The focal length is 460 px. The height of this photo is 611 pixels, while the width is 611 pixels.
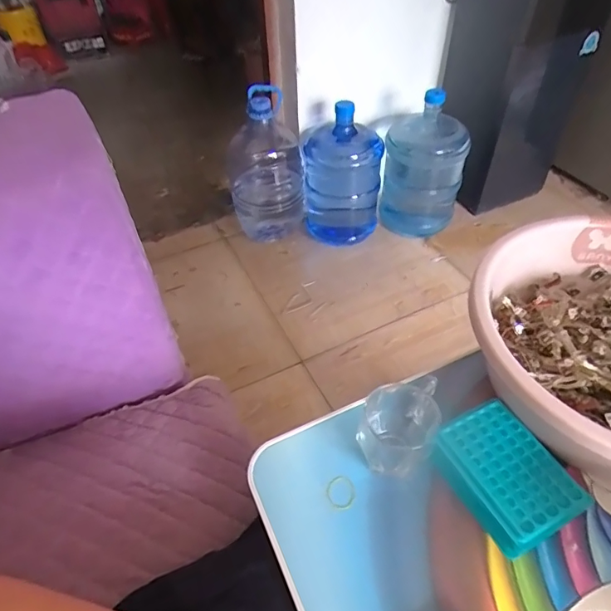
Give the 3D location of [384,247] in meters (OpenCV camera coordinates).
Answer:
(0.263, -0.191, 1.539)

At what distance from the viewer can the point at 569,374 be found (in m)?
0.486

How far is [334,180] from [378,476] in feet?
3.665

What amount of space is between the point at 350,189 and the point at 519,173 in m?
0.624

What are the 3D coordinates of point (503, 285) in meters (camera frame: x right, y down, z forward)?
(0.246, -0.025, 0.577)

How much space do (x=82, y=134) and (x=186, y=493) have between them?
447 mm

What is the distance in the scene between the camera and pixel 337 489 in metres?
0.495

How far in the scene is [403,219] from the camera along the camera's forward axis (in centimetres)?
155.0

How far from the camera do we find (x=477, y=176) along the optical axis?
1.523 meters

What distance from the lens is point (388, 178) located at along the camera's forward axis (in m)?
1.605

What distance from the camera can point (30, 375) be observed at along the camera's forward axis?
0.594m

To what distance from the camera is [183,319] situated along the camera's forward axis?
4.322ft

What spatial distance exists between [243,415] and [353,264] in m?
0.599

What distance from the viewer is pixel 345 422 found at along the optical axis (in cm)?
53.7

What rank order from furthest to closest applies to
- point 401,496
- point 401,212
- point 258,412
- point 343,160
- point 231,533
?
point 401,212 → point 343,160 → point 258,412 → point 231,533 → point 401,496

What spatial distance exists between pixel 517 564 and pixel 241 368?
0.878 m

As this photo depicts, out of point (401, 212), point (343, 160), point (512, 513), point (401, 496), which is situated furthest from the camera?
point (401, 212)

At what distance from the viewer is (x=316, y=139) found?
4.656 feet

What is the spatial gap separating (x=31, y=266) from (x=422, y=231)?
4.164 ft

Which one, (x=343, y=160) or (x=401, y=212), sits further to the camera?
(x=401, y=212)

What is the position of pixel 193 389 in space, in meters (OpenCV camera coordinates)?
(-0.163, 0.123, 0.678)

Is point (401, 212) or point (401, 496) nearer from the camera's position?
point (401, 496)

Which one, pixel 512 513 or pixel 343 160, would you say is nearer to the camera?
pixel 512 513
